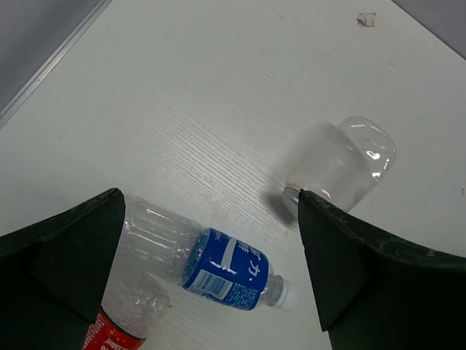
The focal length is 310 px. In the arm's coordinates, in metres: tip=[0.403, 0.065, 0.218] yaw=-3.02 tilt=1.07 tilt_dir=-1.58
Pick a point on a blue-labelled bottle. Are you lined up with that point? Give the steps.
Blue-labelled bottle: pixel (217, 266)
Going straight down, the gripper lands at: (175, 207)
Offset right in the picture ≈ 0.034 m
Offset up in the picture ≈ -0.055 m
Picture right, in the arm's axes = (cos(yaw), sin(yaw)) = (cos(-3.02), sin(-3.02)) = (-0.993, -0.121)
Picture up, in the arm's axes = (-sin(yaw), cos(yaw)) = (0.121, -0.993)
Move = offset right × picture right + offset up × picture up = 0.034 × (-0.993, -0.121) + (-0.055) × (0.121, -0.993) = (-0.040, 0.051) m
Goal = tip + move = (0.403, 0.065) + (-0.040, 0.051) = (0.363, 0.116) m
Length of the move = √((-0.040)² + 0.051²) = 0.065 m
Lined up (within 0.02 m)? 0.065 ≥ 0.02, so no
